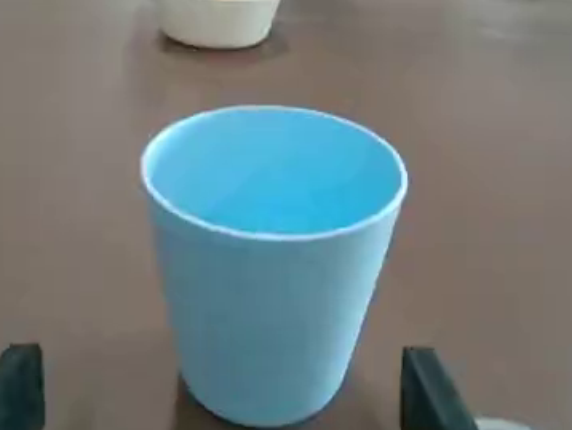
Estimate the distance from the camera to the cup located at [275, 283].
Approx. 0.156 m
How much length does the cup located at [275, 283] have?
Approx. 0.101 m
Tell me how wide the cup located at [275, 283] is.
Approx. 0.066 m
